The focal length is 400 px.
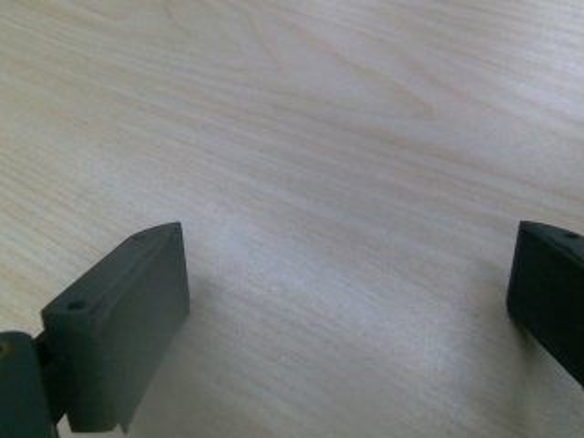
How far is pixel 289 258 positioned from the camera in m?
0.110

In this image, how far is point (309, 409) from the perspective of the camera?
0.092m

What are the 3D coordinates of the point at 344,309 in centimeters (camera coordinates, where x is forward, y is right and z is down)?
(10.3, 1.4, 2.3)

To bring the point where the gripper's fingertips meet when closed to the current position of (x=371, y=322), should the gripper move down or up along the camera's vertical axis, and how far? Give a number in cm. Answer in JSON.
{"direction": "down", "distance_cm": 2.0}

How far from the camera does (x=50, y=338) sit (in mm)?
59

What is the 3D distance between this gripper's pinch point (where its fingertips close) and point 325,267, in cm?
1.0

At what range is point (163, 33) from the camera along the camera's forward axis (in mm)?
157

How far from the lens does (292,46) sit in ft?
0.494

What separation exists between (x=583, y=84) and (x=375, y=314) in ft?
0.378

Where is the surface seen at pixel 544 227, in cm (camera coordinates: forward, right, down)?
(8.1, 5.4, 0.2)

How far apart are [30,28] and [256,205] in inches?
4.96

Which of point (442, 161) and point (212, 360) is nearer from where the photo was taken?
point (212, 360)

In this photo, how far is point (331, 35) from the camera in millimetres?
153

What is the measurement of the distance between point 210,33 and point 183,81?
0.026 m

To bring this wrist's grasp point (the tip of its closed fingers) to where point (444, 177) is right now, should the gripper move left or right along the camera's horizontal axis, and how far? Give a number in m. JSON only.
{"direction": "right", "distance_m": 0.032}

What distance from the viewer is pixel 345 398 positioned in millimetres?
93

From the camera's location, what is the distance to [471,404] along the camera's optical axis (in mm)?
90

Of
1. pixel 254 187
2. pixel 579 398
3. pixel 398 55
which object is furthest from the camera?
pixel 398 55

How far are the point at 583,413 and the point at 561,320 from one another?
1.38 inches

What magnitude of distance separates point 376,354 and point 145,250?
0.059m

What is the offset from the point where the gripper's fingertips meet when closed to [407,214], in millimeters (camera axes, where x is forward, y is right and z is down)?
(3, 19, -8)

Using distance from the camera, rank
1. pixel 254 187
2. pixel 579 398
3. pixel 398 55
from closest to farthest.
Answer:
pixel 579 398, pixel 254 187, pixel 398 55

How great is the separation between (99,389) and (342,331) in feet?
0.187

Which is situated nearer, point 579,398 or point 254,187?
point 579,398

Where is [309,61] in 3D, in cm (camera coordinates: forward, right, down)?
(14.6, 0.7, -5.8)

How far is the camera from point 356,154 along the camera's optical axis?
126 millimetres
